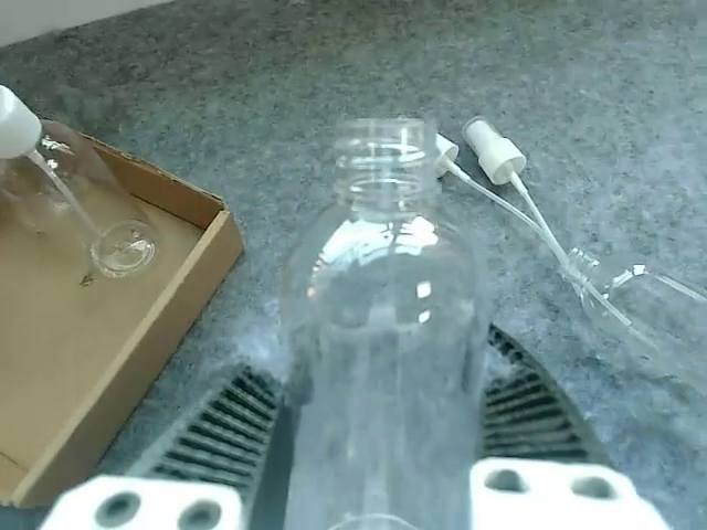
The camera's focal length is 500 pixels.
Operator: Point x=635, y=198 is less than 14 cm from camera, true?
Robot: no
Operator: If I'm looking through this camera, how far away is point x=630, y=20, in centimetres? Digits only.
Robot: 35.1
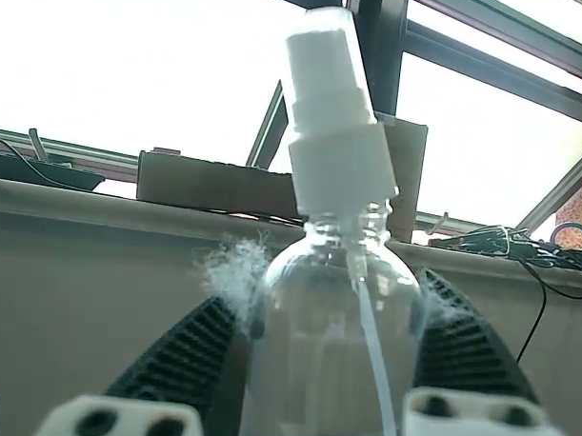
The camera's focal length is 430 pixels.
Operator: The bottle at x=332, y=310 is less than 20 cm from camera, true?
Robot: yes
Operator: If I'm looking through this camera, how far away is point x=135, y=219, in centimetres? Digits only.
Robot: 42.8
